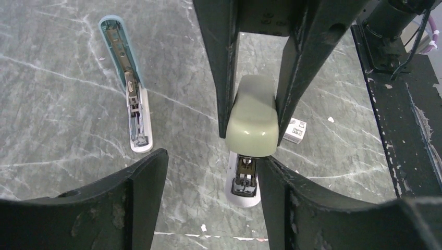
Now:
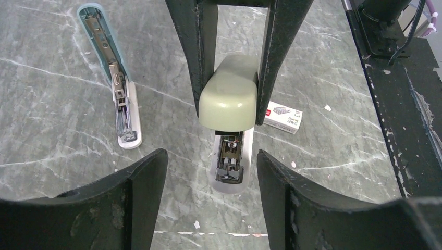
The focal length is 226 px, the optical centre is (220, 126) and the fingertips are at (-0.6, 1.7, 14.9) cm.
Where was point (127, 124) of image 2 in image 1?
[140, 129]
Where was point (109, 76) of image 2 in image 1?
[123, 83]
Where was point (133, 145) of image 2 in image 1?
[145, 149]
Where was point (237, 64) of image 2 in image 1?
[257, 88]
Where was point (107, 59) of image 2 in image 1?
[123, 67]
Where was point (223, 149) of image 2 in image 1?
[240, 165]
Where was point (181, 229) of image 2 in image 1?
[189, 232]
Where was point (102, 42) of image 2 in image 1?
[119, 52]
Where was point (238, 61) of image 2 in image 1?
[257, 84]
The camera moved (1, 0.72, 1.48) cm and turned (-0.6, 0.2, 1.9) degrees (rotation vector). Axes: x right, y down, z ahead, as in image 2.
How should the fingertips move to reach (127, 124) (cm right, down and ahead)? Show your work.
Match in image 1: (140, 129)
Lens distortion: small
With the camera's turn undone = (140, 129) rotated by (0.6, -0.2, -1.9) degrees = (139, 129)
Disparity in x = 139 − 127 = 12 px
Pixels from centre = 139 − 220 = -81 px
Depth = (focal length × move right − pixels from centre × move ahead) / disparity = (226 × 1 − (-81) × 1.48) / 12 = (226 − (-119.88)) / 12 = 345.88 / 12 = 28.8 cm
Right of the camera = (x − centre x) × depth / focal length = (127 − 220) × 28.8 / 226 = -11.9 cm
Down from the camera = (y − centre y) × depth / focal length = (124 − 126) × 28.8 / 226 = -0.3 cm
Offset = (right, down, depth) − fingertips = (-11.9, -0.3, 28.8) − (-0.6, 1.7, 14.9) = (-11.3, -2.0, 13.9) cm
If I closed now, would that point be between the fingertips? no
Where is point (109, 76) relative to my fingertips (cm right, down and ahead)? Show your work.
Match in image 1: (123, 83)
Lens distortion: small, but there's too little parallax to triangulate reliably
Estimated depth ≈ 30.4 cm
Right of the camera ≈ -15.1 cm
Down from the camera ≈ -6.7 cm
Offset = (right, down, depth) − fingertips = (-15.1, -6.7, 30.4) − (-0.6, 1.7, 14.9) = (-14.5, -8.4, 15.5) cm
If I closed now, would that point be between the fingertips? no
